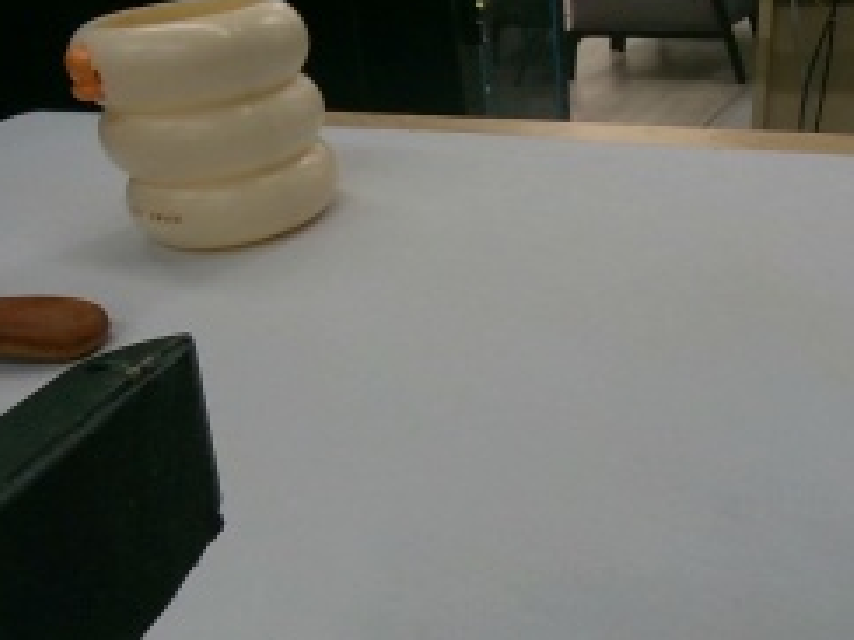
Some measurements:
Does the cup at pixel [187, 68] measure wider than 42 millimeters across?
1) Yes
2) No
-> 1
